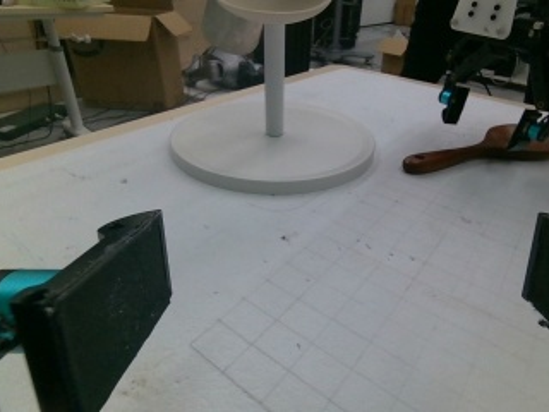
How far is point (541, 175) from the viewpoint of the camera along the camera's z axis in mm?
348

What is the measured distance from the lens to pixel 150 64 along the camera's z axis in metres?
2.10

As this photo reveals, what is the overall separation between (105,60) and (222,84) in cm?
72.0

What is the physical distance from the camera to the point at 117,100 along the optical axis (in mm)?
2256

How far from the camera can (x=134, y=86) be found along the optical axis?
2.19 m

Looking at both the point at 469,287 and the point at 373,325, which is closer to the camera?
the point at 373,325

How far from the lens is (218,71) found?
2477 millimetres

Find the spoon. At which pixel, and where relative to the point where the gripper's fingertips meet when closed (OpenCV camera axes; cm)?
(477, 150), offset (19.3, -6.6, 25.8)

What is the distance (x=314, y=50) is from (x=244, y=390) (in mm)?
3937

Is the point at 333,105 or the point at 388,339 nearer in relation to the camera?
the point at 388,339

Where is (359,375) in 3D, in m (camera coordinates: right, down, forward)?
(0.041, 0.081, 0.175)

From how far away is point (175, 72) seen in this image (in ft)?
7.42

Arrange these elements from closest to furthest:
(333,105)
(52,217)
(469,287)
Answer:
(469,287)
(52,217)
(333,105)

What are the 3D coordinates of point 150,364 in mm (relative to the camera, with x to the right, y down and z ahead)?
(-58, 76, 183)

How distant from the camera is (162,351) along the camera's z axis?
189 millimetres

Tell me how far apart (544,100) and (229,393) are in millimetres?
338

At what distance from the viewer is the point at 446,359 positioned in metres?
0.18

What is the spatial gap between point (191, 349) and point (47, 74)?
188.7 cm
